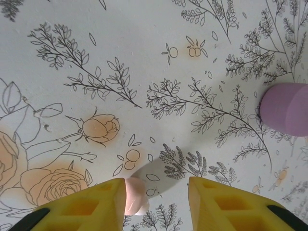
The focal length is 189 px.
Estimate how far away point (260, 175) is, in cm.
18.0
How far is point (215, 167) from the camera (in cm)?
14.8
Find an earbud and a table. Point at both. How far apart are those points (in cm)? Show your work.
Earbud: pixel (133, 195), depth ≈ 10.7 cm
Table: pixel (144, 72), depth ≈ 10.2 cm
Difference across the image ≈ 6.9 cm
Depth difference = 10.7 - 10.2 = 0.5 cm
Straight-line distance = sqrt(difference across the image^2 + depth difference^2) = sqrt(6.9^2 + 0.5^2) = 6.9 cm
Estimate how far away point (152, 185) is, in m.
0.12
